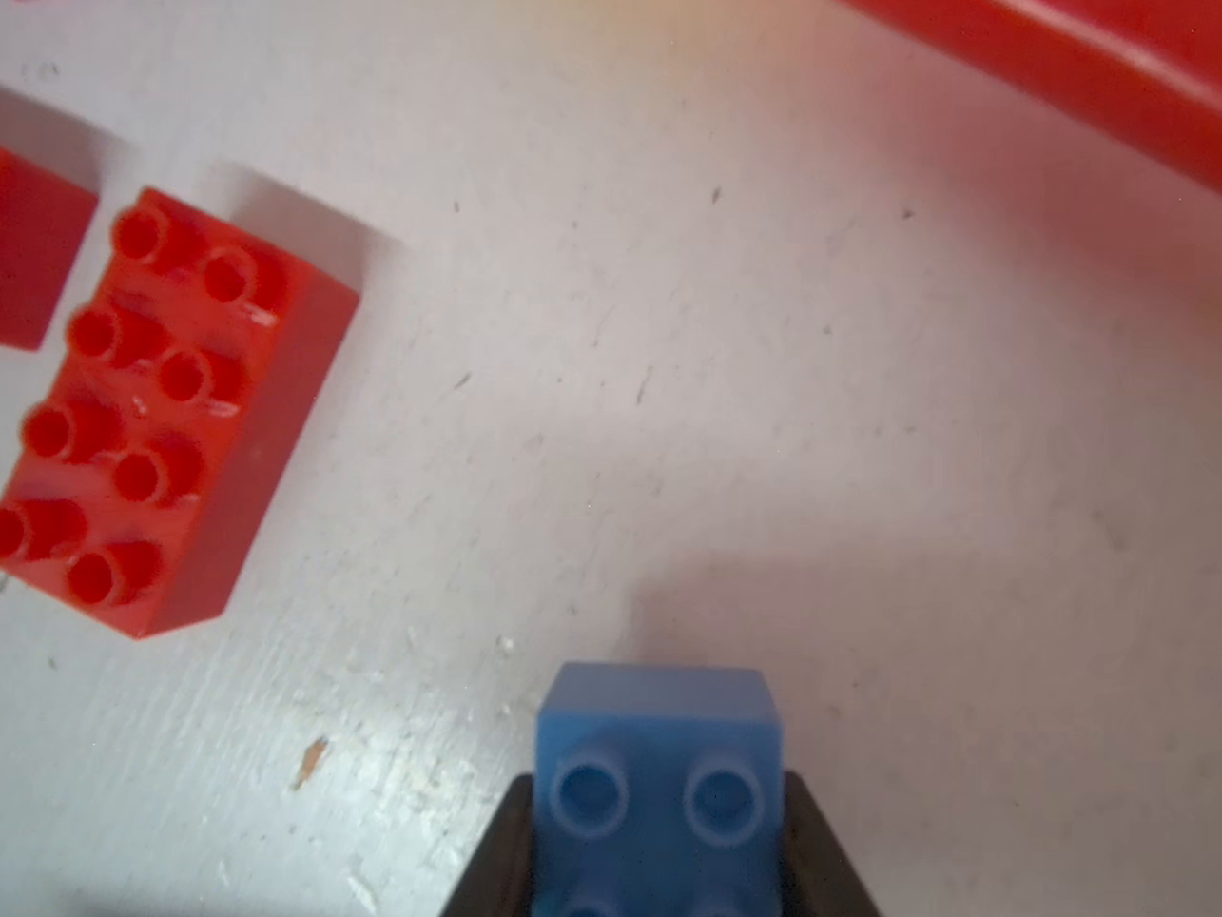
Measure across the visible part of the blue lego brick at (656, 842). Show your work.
Physical span ~ 3.0 cm
Edges: (535, 841), (779, 844)
Span in the image = sqrt((779 - 535)**2 + (844 - 841)**2) = 244 px
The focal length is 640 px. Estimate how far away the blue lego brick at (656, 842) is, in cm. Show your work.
Depth = focal length * physical span / span in the image = 640 * 3.0 / 244 = 7.9 cm
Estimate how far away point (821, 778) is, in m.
0.116
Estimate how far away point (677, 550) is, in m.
0.119
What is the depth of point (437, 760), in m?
0.118
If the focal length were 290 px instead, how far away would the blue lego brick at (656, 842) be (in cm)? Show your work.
Depth = focal length * physical span / span in the image = 290 * 3.0 / 244 = 3.6 cm
